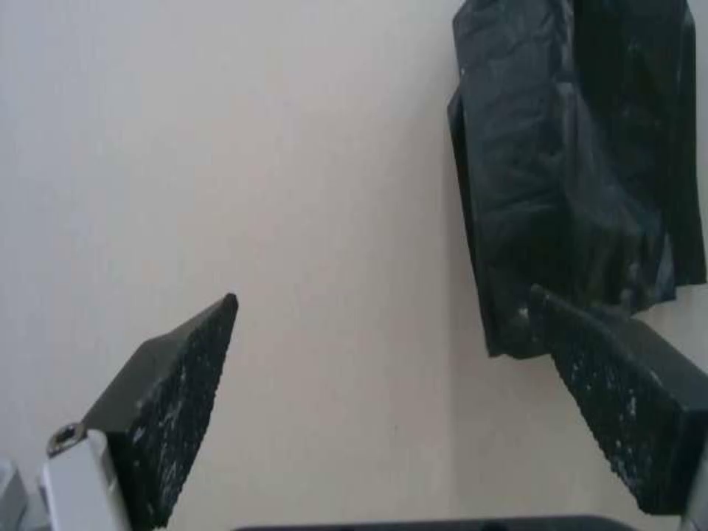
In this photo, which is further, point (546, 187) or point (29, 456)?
point (29, 456)

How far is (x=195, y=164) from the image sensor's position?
0.53 m

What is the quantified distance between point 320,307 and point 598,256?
0.35 m

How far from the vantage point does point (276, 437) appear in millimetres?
539

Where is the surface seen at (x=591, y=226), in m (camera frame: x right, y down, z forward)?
(0.264, -0.036, 0.395)

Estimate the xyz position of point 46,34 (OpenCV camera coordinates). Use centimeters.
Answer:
(-46.3, -26.6, 53.5)

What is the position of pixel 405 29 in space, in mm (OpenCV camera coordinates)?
(71, -239, 475)

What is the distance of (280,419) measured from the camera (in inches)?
21.14

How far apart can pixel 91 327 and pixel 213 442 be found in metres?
0.25

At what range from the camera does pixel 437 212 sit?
49.2cm

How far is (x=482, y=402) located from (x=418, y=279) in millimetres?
155

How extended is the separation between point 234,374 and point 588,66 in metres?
0.55

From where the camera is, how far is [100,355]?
57.9 centimetres

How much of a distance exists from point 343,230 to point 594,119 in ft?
1.05

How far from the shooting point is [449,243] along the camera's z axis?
49.4 centimetres

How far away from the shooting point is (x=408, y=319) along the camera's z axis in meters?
0.51

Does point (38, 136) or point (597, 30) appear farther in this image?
point (38, 136)

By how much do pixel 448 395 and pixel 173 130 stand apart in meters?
0.49

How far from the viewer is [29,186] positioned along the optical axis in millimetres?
560

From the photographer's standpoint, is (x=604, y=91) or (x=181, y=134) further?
(x=181, y=134)

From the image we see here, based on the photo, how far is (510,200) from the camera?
40.2 centimetres
